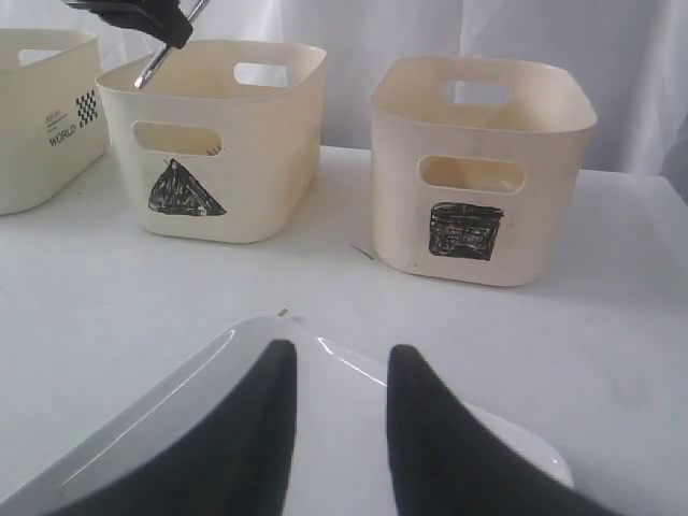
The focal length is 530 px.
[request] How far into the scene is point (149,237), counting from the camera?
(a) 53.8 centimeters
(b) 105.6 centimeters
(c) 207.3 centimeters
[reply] a
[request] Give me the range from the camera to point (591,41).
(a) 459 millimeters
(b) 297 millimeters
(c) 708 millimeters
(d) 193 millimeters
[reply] c
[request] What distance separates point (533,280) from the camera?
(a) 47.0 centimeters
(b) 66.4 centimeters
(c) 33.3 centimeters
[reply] a
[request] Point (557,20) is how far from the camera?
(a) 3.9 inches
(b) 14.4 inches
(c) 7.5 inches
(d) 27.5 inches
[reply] d
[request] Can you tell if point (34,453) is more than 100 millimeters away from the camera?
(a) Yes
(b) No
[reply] a
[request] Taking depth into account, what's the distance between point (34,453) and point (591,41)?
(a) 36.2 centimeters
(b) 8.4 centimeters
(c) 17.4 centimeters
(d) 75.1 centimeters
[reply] d
